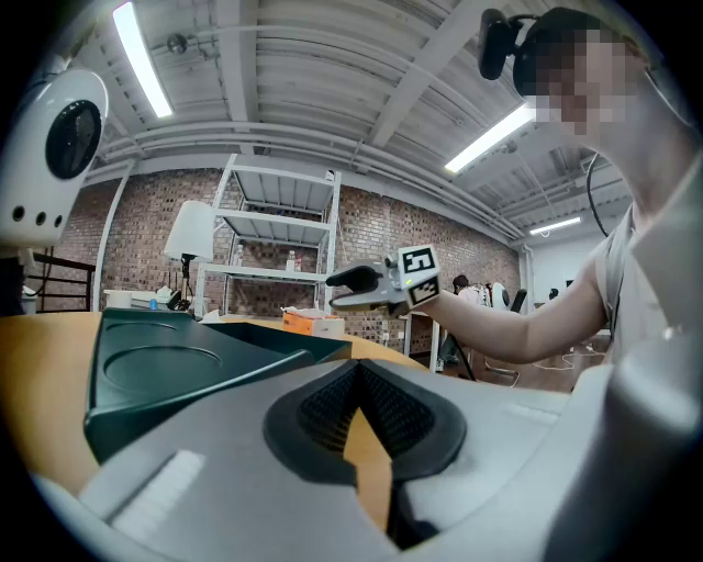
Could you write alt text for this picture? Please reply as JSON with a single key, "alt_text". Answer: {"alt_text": "Wide-angle view over a gripper's black jaws toward a dark green tray on a wooden table, with a person in a headset at the right and a brick wall behind."}
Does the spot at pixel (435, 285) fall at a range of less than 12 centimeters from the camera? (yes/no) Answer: no
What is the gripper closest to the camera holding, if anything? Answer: Nothing, its jaws look empty.
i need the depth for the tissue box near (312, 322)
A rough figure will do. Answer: approximately 50 centimeters
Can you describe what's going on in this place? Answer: A person wearing a headset on their head stands beside a round wooden table in a room with brick walls and a white ceiling, holding out a gripper-like device with black-and-white markers. A dark green tray sits on the table, with a white lamp and white metal shelving behind it. Part of a white machine with a round black panel shows at the left, and someone else is in the background.
